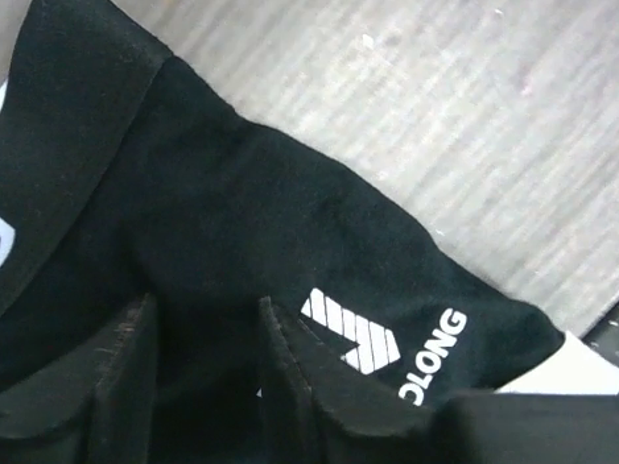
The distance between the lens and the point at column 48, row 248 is 13.0 cm.
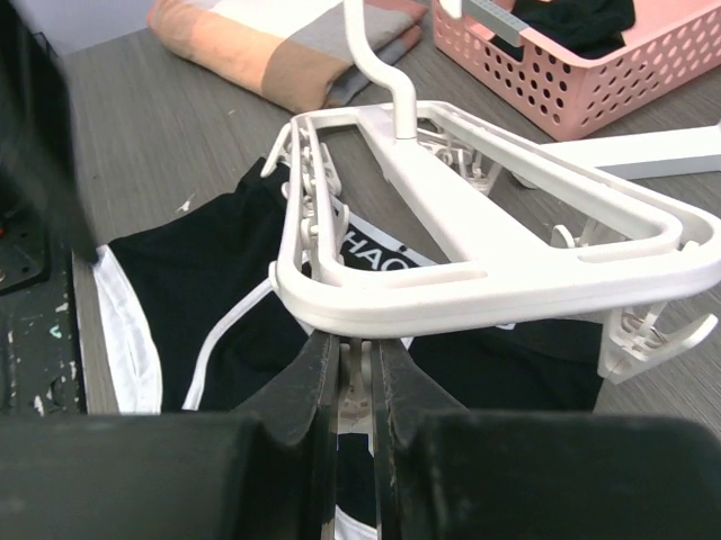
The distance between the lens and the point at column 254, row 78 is 46.1 cm.
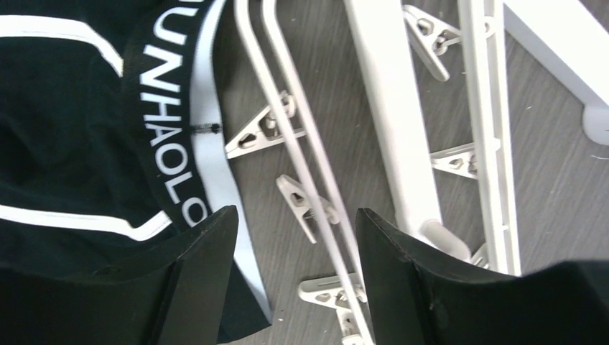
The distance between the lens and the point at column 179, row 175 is 18.6 cm.
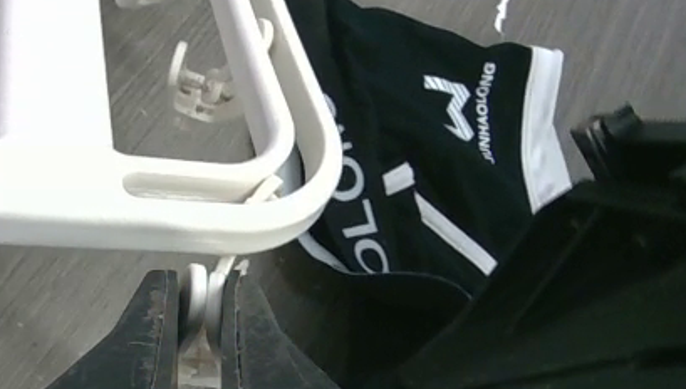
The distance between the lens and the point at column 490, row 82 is 41.2 cm.
